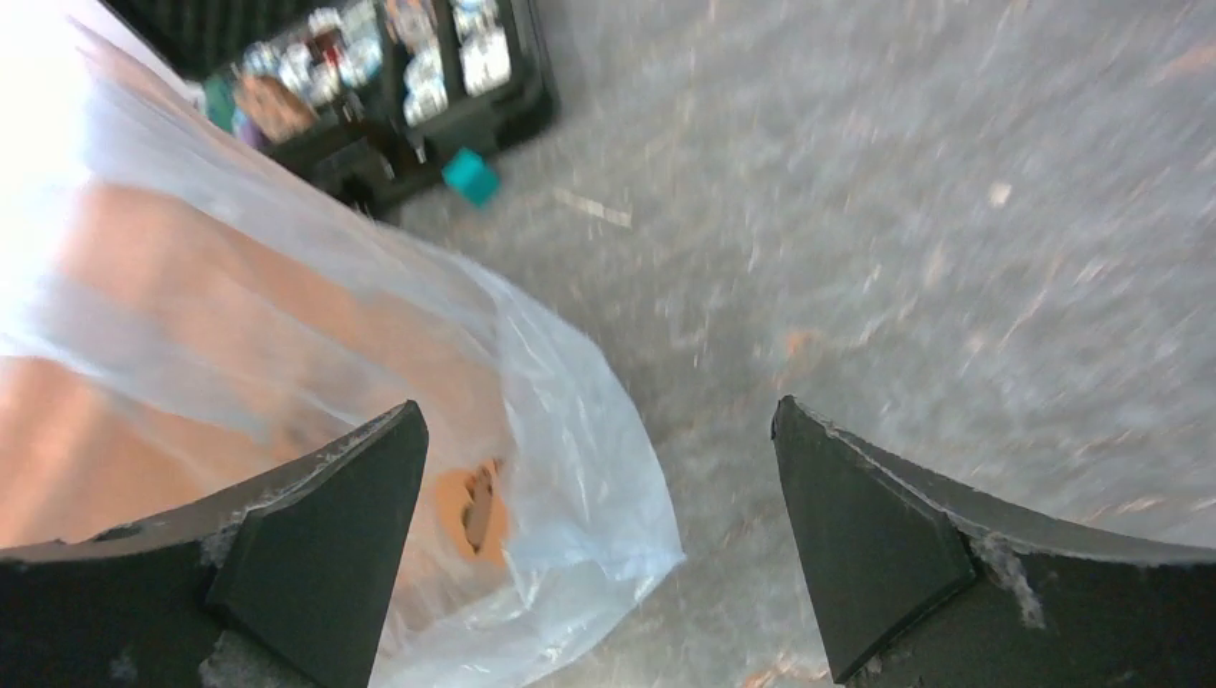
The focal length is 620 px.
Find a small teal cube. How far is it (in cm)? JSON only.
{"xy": [471, 178], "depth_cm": 43.0}
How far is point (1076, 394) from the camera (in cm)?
26.4
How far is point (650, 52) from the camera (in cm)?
45.1
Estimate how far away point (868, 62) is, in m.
0.38
